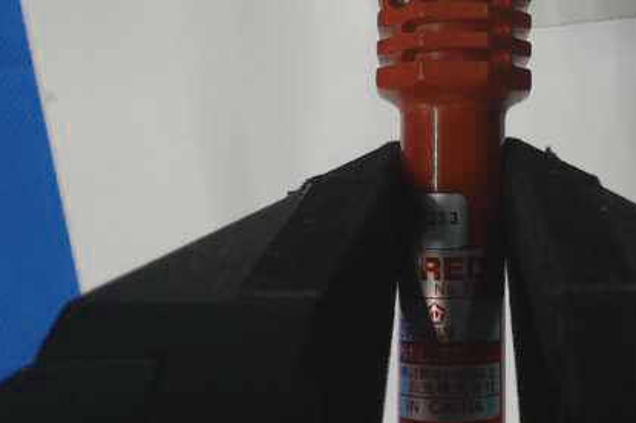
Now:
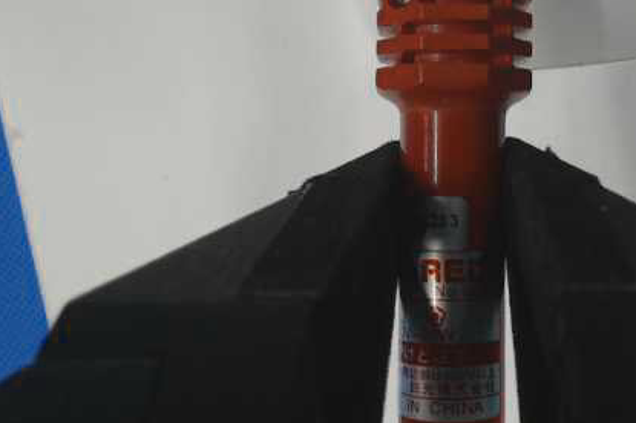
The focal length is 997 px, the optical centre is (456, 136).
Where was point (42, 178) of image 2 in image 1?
[73, 139]
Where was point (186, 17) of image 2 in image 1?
out of view
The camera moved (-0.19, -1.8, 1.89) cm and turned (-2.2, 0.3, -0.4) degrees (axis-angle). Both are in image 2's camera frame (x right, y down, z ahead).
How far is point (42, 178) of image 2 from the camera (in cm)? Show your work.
In image 1: (73, 139)
Lens distortion: small
Without the rotation = (73, 139) rotated by (2.2, -0.3, 0.4) degrees = (67, 98)
Disparity in y = 98 - 178 = -80 px
Pixels from centre = 98 - 136 = -38 px
Depth = (focal length · move down - pixels from centre · move ahead) / disparity = (997 · (-1.8) - (-38) · 1.89) / (-80) = (-1794.6 - (-71.82)) / (-80) = -1722.78 / (-80) = 21.5 cm
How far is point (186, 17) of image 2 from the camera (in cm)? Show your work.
In image 1: out of view, so can't triangulate
Depth ≈ 20.7 cm
